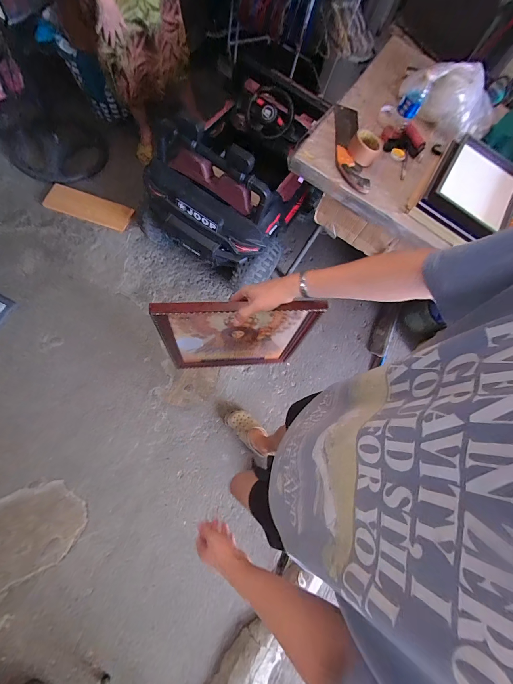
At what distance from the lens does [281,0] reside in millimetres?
1456

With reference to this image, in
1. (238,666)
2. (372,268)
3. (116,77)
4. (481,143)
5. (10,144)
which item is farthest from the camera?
(10,144)

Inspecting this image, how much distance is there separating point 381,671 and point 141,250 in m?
1.656

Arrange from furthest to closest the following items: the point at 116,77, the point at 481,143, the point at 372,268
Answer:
the point at 116,77 → the point at 481,143 → the point at 372,268

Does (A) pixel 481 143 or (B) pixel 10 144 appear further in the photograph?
(B) pixel 10 144

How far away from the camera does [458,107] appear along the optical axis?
0.971 metres

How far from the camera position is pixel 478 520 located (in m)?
0.202

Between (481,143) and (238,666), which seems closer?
(481,143)

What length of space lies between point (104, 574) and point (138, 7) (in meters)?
2.140

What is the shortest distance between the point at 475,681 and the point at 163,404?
49.86 inches

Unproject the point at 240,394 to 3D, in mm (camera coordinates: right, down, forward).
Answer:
(-76, 250, 1399)

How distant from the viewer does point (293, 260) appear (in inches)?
67.16

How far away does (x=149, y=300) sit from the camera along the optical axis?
143.7 cm

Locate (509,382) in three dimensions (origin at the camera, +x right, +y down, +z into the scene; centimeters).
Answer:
(18.9, 3.0, 22.1)

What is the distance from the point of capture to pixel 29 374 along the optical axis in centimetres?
123.7

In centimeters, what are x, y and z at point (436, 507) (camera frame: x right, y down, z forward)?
(14.2, 13.1, 23.5)

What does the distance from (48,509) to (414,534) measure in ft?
4.473

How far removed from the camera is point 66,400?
1230 mm

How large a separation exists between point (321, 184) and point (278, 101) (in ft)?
1.940

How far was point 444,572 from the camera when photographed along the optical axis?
0.209 metres

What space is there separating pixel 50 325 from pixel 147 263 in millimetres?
525

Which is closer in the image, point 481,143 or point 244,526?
point 481,143

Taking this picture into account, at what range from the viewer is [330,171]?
0.902m
